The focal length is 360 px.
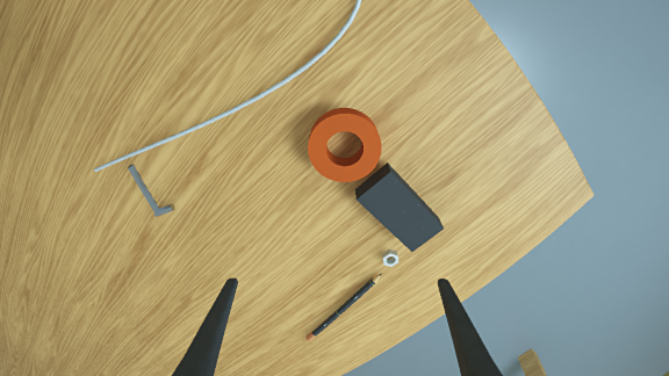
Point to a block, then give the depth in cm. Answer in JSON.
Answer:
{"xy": [398, 208], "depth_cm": 32.9}

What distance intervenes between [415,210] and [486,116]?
0.111 metres

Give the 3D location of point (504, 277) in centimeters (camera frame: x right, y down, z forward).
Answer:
(77.6, 41.4, 148.1)

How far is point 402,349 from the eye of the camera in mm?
1695

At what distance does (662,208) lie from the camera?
4.378 feet

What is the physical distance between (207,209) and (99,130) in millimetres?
143

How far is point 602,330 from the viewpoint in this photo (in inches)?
69.43

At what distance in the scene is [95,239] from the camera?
373 mm

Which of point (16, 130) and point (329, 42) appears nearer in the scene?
point (329, 42)

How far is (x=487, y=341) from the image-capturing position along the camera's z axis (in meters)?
1.701

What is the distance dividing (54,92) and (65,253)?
0.732ft

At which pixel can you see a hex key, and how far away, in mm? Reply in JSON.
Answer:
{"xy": [149, 195], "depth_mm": 338}

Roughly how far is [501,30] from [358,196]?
0.993m

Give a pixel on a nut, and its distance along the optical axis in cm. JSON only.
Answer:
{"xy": [393, 260], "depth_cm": 37.9}

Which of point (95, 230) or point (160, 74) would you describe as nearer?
point (160, 74)

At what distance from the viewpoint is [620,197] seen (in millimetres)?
1297

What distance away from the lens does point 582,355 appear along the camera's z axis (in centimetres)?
188.4

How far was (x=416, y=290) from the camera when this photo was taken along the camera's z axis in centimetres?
40.6

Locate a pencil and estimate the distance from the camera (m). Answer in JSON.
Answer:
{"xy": [343, 308], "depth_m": 0.407}

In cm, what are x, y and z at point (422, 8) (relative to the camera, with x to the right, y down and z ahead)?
(7.2, -14.8, 26.5)
